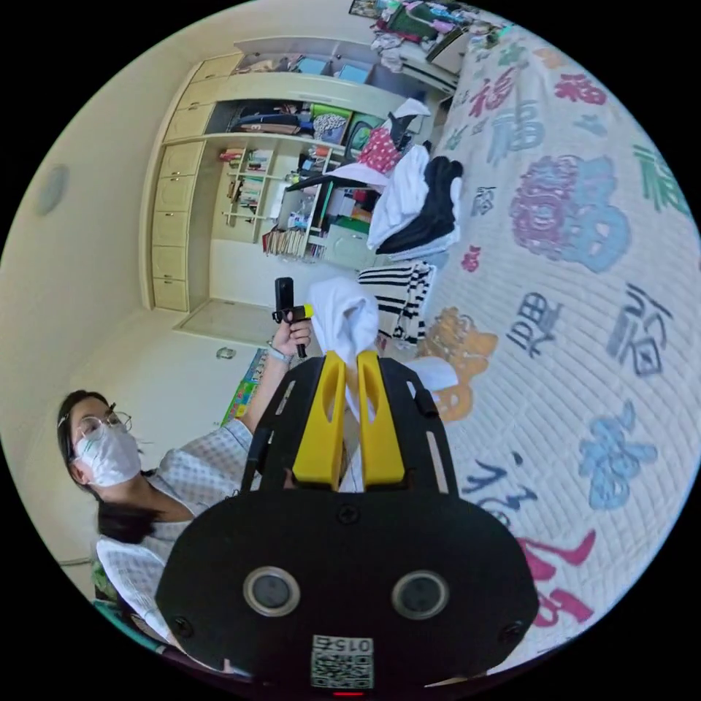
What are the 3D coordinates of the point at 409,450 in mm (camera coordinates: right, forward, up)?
(20, 66, -32)

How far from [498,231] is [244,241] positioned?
258.9 cm

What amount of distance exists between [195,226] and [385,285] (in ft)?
7.903

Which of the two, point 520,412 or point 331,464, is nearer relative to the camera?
point 331,464

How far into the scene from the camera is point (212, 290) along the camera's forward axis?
7.578 ft

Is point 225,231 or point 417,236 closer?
point 417,236

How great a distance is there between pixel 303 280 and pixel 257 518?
2.526 meters

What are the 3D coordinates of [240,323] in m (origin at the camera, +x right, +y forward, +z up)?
(-1.263, 2.103, 0.401)

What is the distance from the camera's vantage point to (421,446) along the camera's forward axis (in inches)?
2.64

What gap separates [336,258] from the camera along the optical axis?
1823mm

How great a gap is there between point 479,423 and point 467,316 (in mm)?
152

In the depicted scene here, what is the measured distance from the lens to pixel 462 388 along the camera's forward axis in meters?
0.259

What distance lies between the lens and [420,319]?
0.370 meters

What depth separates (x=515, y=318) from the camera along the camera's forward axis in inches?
7.40

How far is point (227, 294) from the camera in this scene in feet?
7.767

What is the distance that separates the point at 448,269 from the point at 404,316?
119 millimetres

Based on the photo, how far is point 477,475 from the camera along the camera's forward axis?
0.195 metres

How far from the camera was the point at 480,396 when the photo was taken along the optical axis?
0.227 metres

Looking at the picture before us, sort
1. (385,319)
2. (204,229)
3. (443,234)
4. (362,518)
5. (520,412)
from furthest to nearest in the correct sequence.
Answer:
(204,229), (385,319), (443,234), (520,412), (362,518)

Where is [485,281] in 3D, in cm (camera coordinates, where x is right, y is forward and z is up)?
(18.5, 23.9, 10.7)

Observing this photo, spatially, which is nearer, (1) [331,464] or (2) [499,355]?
(1) [331,464]

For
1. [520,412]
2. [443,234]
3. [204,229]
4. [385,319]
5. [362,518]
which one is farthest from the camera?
[204,229]

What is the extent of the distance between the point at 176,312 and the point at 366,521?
2.921 m
